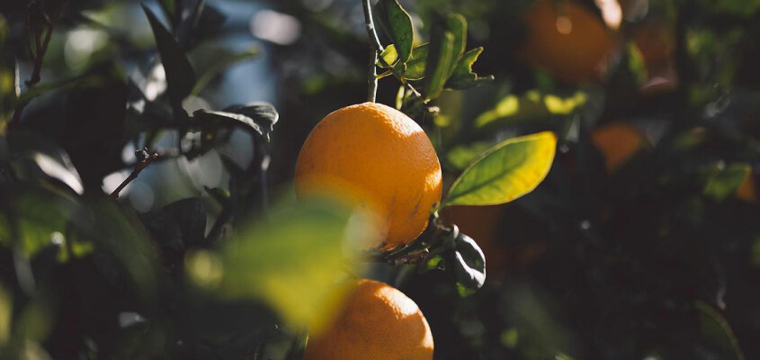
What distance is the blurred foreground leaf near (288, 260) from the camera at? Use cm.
38.1

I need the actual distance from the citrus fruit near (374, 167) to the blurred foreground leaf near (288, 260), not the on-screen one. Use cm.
13.4

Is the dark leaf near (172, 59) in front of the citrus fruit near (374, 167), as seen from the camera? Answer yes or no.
No

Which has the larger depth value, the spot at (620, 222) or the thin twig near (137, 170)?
spot at (620, 222)

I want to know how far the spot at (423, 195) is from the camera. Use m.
0.521

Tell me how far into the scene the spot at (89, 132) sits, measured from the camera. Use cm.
62.9

